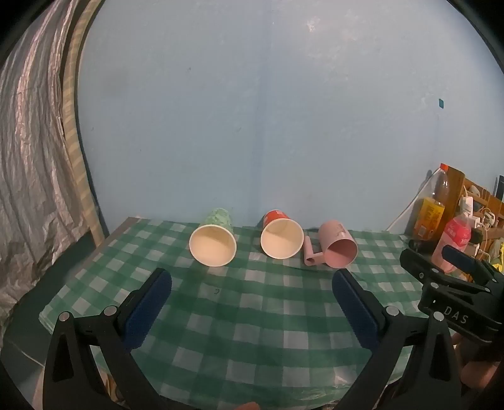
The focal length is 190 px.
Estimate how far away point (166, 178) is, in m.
0.454
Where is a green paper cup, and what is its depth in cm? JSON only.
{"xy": [212, 244], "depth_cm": 39.7}
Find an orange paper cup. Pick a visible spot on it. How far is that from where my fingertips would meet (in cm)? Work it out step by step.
Where the fingertips would meet: at (250, 263), depth ≈ 13.1 cm
Orange paper cup: at (282, 237), depth ≈ 42.2 cm
Forward = object depth - fingertip depth = 42.2 - 13.1 = 29.1 cm
Right of the fingertips ≈ 7.1 cm
Down from the fingertips ≈ 1.9 cm
Total distance = √(forward² + right² + down²) = √(29.1² + 7.1² + 1.9²) = 30.0 cm
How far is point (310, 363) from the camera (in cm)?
18.9
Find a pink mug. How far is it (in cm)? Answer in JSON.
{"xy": [343, 254], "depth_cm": 39.1}
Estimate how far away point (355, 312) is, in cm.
7.2
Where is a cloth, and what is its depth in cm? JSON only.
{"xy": [260, 329], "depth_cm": 24.1}
